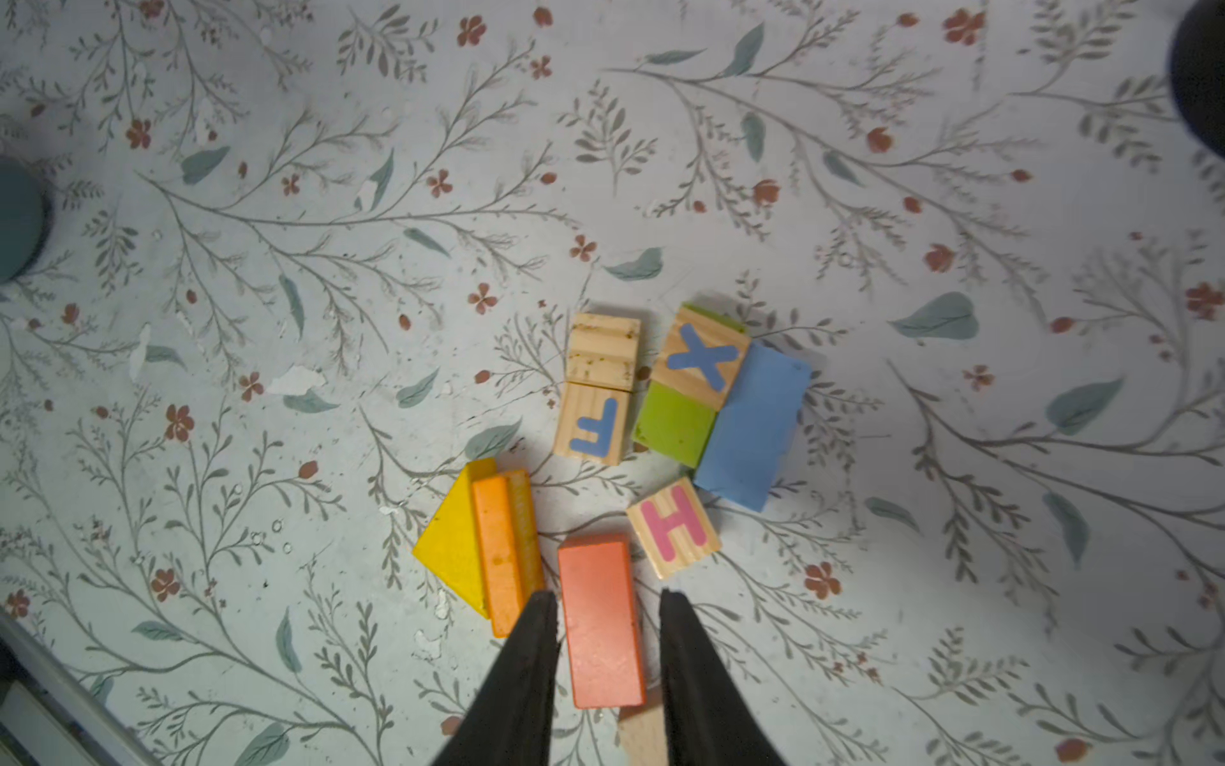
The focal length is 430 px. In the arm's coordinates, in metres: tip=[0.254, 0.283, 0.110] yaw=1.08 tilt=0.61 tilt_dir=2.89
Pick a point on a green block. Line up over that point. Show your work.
Green block: pixel (674, 426)
Where the gripper would land: (639, 530)
Gap right in the image ~ 0.015 m
Gap up in the image ~ 0.041 m
Image right, in the arm's axes = (cos(yaw), sin(yaw)) = (cos(1.08), sin(1.08)) = (0.471, 0.882)
Image up, in the arm's axes = (-sin(yaw), cos(yaw)) = (-0.882, 0.471)
Move = gap right * image right + gap up * image up = 0.015 * (0.471, 0.882) + 0.041 * (-0.882, 0.471) = (-0.029, 0.033) m
Goal = tip + move = (0.254, 0.283) + (-0.029, 0.033) = (0.225, 0.316) m
Length of the move = sqrt((-0.029)**2 + 0.033**2) = 0.044 m
Lined up before moving (within 0.02 m)? 0.044 >= 0.02, so no
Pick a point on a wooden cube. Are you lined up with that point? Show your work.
Wooden cube: pixel (670, 519)
Where the gripper would land: (639, 530)
Gap right in the image ~ 0.013 m
Gap up in the image ~ 0.005 m
Image right, in the arm's axes = (cos(yaw), sin(yaw)) = (cos(1.08), sin(1.08)) = (0.471, 0.882)
Image up, in the arm's axes = (-sin(yaw), cos(yaw)) = (-0.882, 0.471)
Move = gap right * image right + gap up * image up = 0.013 * (0.471, 0.882) + 0.005 * (-0.882, 0.471) = (0.002, 0.014) m
Goal = tip + move = (0.254, 0.283) + (0.002, 0.014) = (0.256, 0.297) m
Length of the move = sqrt(0.002**2 + 0.014**2) = 0.014 m
Lined up (within 0.02 m)? 0.014 < 0.02, so yes
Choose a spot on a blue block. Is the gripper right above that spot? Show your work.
Blue block: pixel (755, 426)
Where the gripper would land: (639, 530)
Gap right in the image ~ 0.049 m
Gap up in the image ~ 0.041 m
Image right, in the arm's axes = (cos(yaw), sin(yaw)) = (cos(1.08), sin(1.08)) = (0.471, 0.882)
Image up, in the arm's axes = (-sin(yaw), cos(yaw)) = (-0.882, 0.471)
Move = gap right * image right + gap up * image up = 0.049 * (0.471, 0.882) + 0.041 * (-0.882, 0.471) = (-0.013, 0.063) m
Goal = tip + move = (0.254, 0.283) + (-0.013, 0.063) = (0.241, 0.346) m
Length of the move = sqrt((-0.013)**2 + 0.063**2) = 0.064 m
Lined up (within 0.02 m)? 0.064 >= 0.02, so no
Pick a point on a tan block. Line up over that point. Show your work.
Tan block: pixel (601, 355)
Where the gripper would land: (639, 530)
Gap right in the image ~ -0.015 m
Gap up in the image ~ 0.070 m
Image right, in the arm's axes = (cos(yaw), sin(yaw)) = (cos(1.08), sin(1.08)) = (0.471, 0.882)
Image up, in the arm's axes = (-sin(yaw), cos(yaw)) = (-0.882, 0.471)
Move = gap right * image right + gap up * image up = -0.015 * (0.471, 0.882) + 0.070 * (-0.882, 0.471) = (-0.069, 0.020) m
Goal = tip + move = (0.254, 0.283) + (-0.069, 0.020) = (0.185, 0.303) m
Length of the move = sqrt((-0.069)**2 + 0.020**2) = 0.072 m
Lined up before moving (within 0.02 m)? 0.072 >= 0.02, so no
